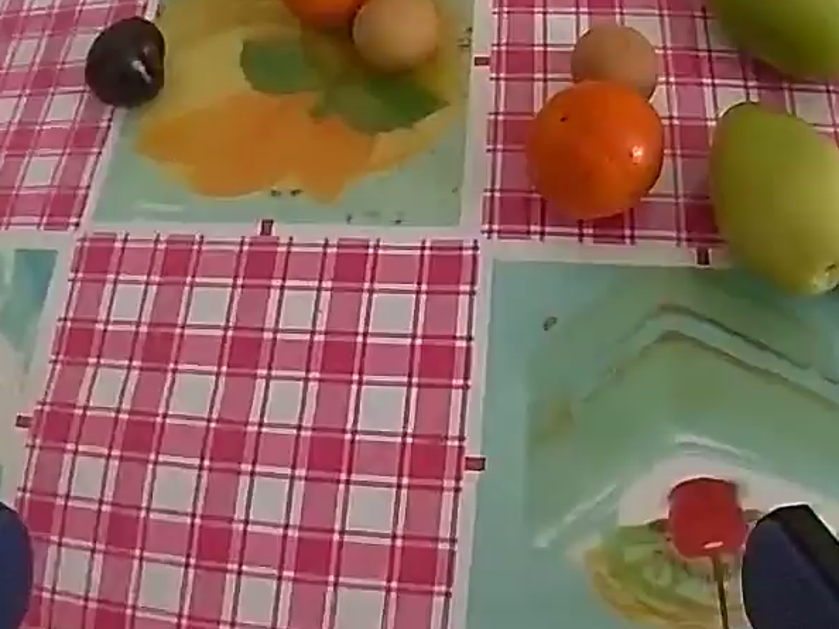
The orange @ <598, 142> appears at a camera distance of 21.2 cm.
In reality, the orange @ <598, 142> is 3.6 cm wide.
